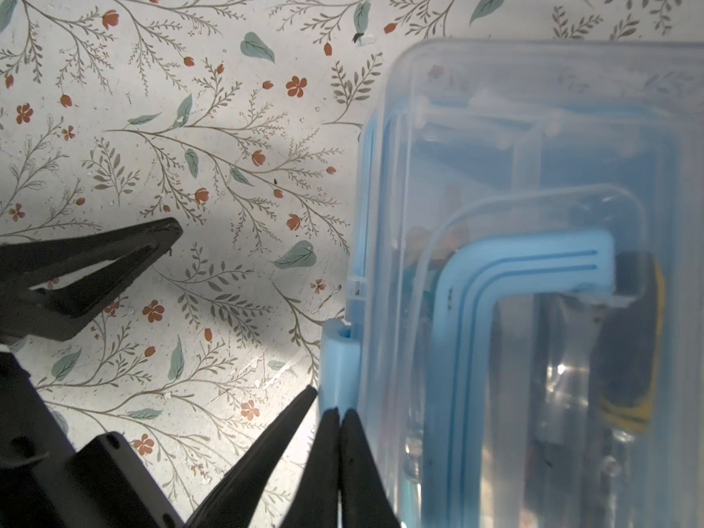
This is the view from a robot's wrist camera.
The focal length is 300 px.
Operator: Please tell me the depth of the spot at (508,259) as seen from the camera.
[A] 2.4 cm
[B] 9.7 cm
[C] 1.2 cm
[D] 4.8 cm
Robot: [B]
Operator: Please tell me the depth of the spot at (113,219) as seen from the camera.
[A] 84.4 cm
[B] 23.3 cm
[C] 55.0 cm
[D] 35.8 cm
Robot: [B]
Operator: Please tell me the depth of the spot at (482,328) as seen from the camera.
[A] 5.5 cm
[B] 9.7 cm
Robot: [B]
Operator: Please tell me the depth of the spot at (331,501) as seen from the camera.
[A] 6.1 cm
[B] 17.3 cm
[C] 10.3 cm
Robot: [A]
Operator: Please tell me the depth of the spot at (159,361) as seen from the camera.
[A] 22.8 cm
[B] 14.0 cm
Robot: [A]
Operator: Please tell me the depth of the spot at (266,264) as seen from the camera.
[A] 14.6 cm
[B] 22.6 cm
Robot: [B]
